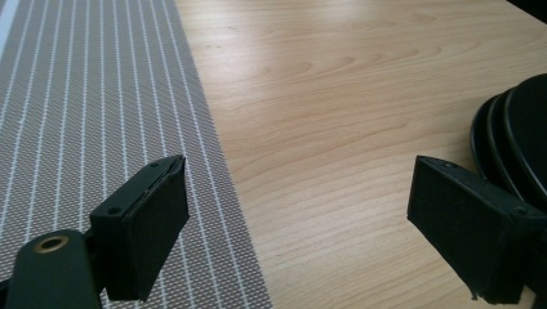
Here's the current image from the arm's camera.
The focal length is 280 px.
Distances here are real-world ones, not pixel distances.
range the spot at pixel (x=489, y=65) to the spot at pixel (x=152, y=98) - 36.1 cm
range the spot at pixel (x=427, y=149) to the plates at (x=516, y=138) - 6.0 cm
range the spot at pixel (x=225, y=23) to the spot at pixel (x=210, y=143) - 16.6 cm
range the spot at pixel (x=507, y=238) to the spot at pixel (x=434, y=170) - 2.6 cm
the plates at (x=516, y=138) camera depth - 16.8 cm
